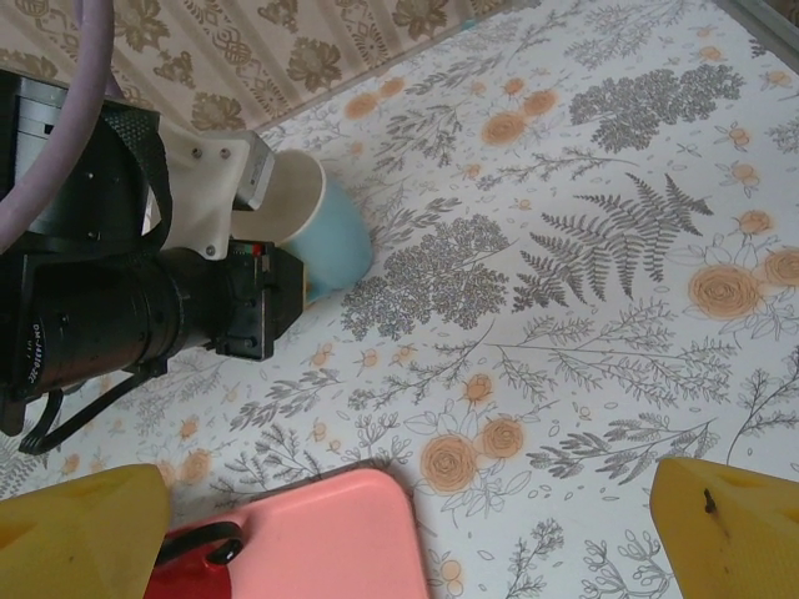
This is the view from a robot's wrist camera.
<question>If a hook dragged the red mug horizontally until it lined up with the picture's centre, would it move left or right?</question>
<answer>right</answer>
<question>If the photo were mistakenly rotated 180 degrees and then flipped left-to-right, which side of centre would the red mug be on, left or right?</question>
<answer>left</answer>
